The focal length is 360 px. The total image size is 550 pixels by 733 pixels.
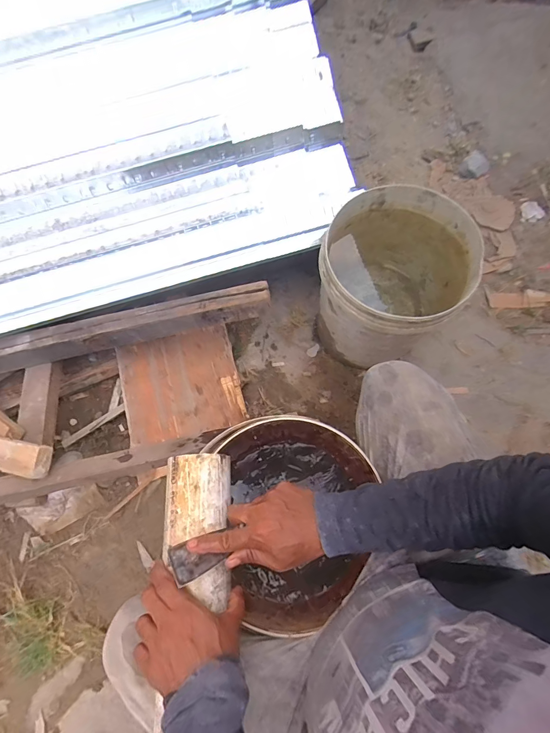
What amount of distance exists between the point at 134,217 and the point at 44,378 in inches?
16.92

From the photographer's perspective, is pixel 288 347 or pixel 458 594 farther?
pixel 288 347

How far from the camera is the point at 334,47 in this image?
139.5cm

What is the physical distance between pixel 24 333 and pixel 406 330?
80.5 cm

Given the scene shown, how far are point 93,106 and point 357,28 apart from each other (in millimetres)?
1160

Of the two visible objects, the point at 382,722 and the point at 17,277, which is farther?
the point at 17,277

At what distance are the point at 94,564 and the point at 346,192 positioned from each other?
108.6 centimetres

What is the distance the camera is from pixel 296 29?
2.897ft

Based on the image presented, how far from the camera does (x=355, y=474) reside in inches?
25.74

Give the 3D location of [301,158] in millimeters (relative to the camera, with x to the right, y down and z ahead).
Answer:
(67, -526, 912)

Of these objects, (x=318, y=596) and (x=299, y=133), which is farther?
(x=299, y=133)

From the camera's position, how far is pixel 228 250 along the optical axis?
2.768 feet

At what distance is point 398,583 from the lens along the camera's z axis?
0.438 metres

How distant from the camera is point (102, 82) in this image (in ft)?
2.926

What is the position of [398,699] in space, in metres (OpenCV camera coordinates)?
(0.100, 0.268, 0.291)

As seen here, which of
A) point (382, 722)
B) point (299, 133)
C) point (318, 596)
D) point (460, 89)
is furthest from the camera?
point (460, 89)

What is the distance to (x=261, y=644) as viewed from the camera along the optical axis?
0.502 metres

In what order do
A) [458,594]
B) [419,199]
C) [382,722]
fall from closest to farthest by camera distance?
[382,722] → [458,594] → [419,199]

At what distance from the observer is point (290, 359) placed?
1.021m

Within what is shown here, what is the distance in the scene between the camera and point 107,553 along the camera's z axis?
846 millimetres

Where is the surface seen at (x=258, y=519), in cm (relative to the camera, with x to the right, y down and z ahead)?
(-1.9, 18.0, 42.4)

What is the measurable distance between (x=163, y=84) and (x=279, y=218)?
1.575ft

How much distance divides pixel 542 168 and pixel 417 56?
63.2 centimetres
